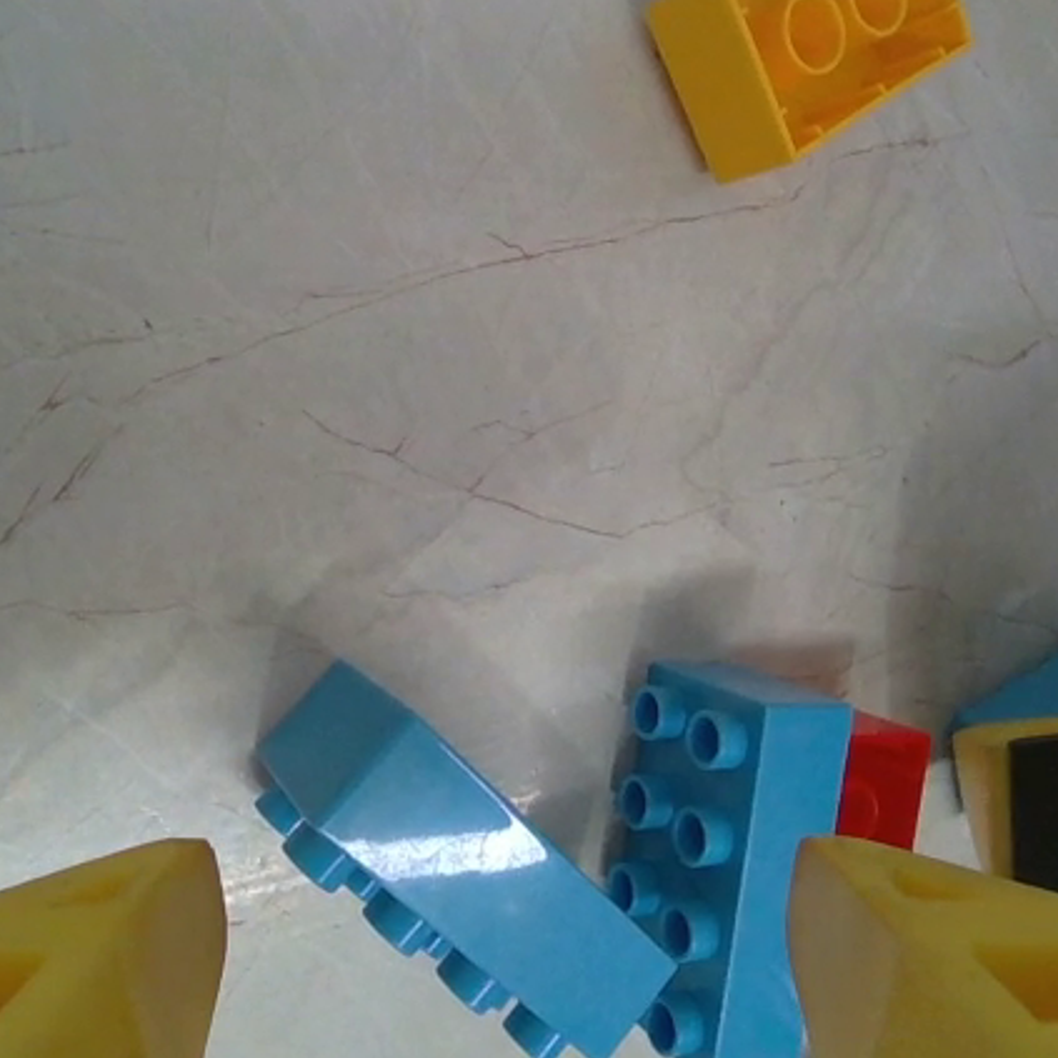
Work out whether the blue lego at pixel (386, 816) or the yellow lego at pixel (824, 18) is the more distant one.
The yellow lego.
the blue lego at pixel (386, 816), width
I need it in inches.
1.0 inches.
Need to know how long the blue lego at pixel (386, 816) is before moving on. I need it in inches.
2.7 inches.
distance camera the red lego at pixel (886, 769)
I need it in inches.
7.1 inches.
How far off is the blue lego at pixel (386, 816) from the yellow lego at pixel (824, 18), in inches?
5.5 inches.
